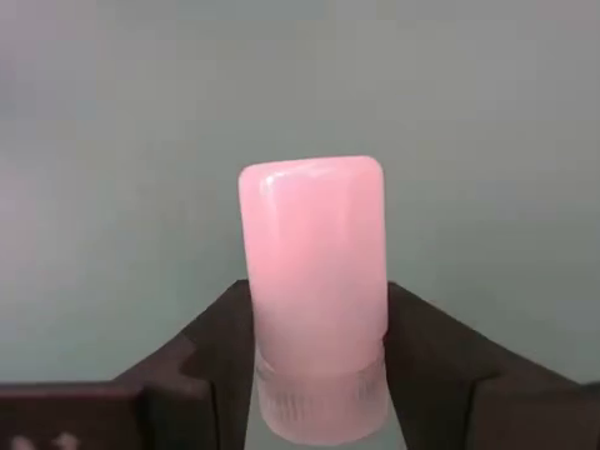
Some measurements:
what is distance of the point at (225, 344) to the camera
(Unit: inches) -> 2.7
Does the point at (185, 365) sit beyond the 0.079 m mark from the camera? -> no
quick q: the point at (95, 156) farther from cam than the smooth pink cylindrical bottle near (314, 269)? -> yes
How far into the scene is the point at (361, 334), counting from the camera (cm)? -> 9.1
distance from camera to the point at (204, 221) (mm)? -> 147
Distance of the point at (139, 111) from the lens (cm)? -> 15.3
